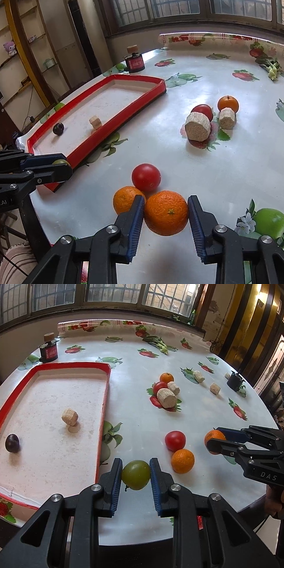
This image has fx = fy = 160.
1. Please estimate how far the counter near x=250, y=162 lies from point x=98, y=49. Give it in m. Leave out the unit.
2.127
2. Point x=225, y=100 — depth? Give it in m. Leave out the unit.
0.217
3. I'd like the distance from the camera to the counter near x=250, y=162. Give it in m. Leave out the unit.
0.161
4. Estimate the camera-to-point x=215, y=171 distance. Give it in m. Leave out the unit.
0.169
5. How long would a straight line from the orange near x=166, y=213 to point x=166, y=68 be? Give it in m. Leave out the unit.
0.451
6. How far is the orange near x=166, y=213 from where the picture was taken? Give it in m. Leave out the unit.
0.098
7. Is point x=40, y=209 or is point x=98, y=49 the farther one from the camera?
point x=98, y=49
